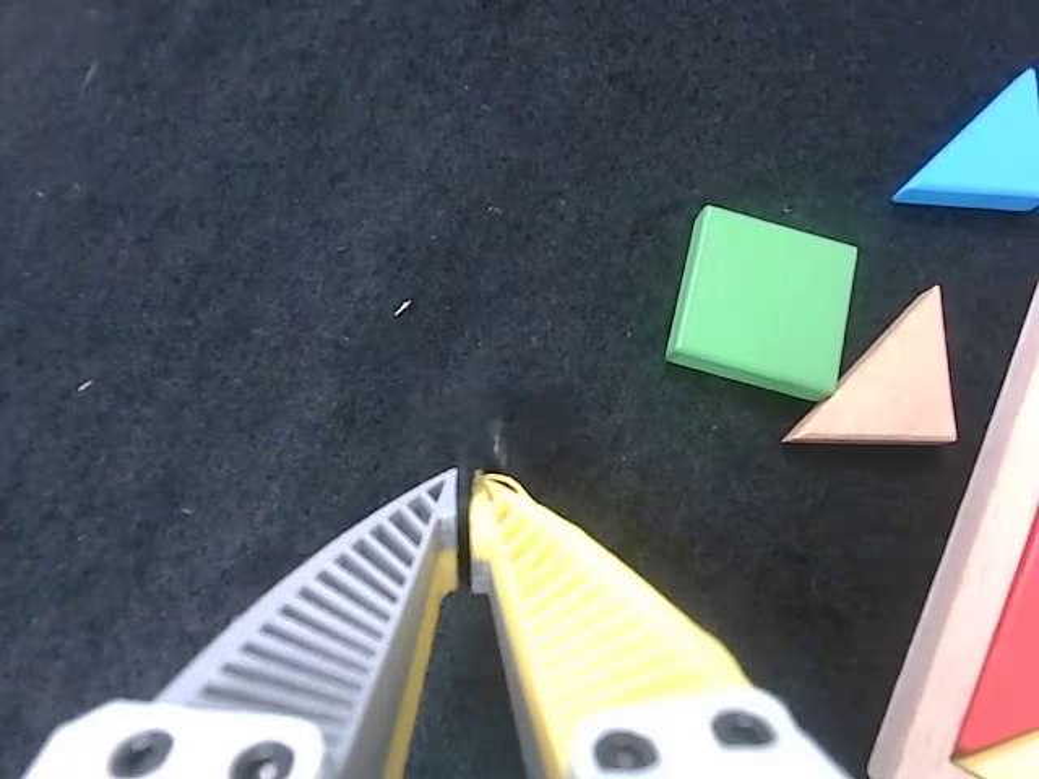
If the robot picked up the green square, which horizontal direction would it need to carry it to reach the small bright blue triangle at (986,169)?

right

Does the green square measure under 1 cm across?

no

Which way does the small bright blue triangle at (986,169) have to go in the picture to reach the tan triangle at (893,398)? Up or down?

down

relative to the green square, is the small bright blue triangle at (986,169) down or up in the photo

up

